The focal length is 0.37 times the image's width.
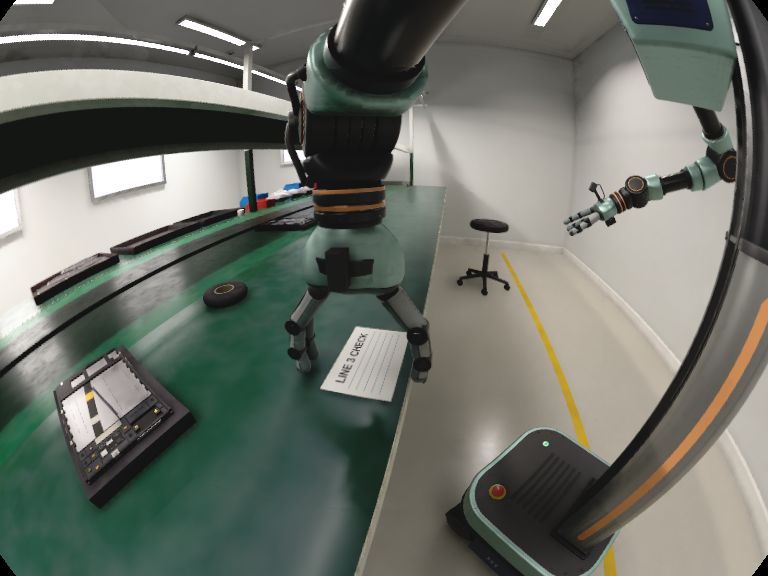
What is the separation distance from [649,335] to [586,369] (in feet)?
2.634

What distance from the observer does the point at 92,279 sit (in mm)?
615

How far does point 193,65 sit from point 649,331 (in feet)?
18.064

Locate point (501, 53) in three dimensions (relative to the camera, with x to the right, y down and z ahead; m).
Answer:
(1.447, -2.888, 2.404)

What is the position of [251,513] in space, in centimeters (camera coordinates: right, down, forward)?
(-10.0, 17.0, 14.7)

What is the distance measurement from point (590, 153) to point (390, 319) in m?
3.362

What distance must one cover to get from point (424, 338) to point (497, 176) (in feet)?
11.399

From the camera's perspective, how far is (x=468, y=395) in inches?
48.16

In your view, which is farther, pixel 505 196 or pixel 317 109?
pixel 505 196

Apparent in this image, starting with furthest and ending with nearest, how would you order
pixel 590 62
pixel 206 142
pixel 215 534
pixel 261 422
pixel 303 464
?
pixel 590 62
pixel 206 142
pixel 261 422
pixel 303 464
pixel 215 534

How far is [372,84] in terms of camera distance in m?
0.114

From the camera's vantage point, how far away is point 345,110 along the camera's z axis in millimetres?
132

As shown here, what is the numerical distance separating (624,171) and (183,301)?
303.3cm

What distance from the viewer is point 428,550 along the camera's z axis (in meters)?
0.587

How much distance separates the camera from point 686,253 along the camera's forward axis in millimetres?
1040

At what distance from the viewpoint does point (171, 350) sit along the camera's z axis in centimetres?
32.5

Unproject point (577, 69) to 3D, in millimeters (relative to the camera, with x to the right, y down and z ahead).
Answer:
(2369, -2675, 2117)

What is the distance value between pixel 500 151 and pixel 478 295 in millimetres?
2009

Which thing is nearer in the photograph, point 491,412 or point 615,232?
point 491,412

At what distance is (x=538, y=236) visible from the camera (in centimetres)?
327.4

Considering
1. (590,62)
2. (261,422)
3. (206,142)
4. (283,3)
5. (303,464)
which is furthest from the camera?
(590,62)

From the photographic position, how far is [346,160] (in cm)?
18.7

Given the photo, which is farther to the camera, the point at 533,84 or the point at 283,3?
the point at 533,84
